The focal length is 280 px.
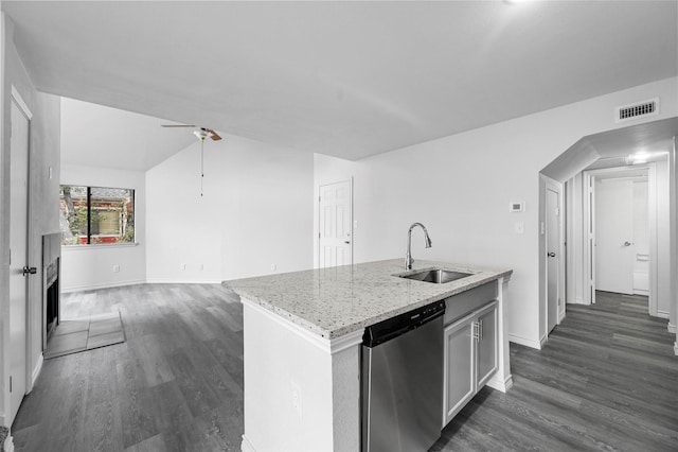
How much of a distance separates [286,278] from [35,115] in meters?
2.46

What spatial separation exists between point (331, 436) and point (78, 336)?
12.0 ft

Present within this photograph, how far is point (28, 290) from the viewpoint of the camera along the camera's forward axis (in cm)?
207

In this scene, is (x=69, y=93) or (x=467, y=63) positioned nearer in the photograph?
(x=467, y=63)

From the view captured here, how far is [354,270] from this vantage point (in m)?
2.26

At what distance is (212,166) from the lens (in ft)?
19.8

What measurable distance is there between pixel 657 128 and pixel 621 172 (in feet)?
8.80

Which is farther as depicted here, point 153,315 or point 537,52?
point 153,315

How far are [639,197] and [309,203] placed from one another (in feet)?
19.8

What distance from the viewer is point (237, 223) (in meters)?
6.00

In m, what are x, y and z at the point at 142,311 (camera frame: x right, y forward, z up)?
(-2.87, 4.14, -1.25)

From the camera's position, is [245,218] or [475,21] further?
[245,218]

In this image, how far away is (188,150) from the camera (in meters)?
6.01

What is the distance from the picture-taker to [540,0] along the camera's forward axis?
1.41 metres

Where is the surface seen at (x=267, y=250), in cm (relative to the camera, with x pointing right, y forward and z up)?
(-153, 606, -53)

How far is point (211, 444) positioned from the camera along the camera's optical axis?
1650 millimetres

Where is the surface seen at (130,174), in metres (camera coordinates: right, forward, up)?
(-4.27, 5.81, 1.05)

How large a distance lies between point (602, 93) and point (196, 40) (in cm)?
319

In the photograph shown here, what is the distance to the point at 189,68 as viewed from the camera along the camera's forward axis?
2.01 metres

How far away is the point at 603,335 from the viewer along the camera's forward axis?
313cm

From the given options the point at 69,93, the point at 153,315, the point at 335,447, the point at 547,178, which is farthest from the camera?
the point at 153,315

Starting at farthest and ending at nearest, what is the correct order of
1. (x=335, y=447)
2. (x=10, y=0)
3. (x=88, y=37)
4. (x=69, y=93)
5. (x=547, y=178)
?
(x=547, y=178) > (x=69, y=93) > (x=88, y=37) > (x=10, y=0) > (x=335, y=447)

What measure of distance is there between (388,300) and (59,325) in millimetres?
4435
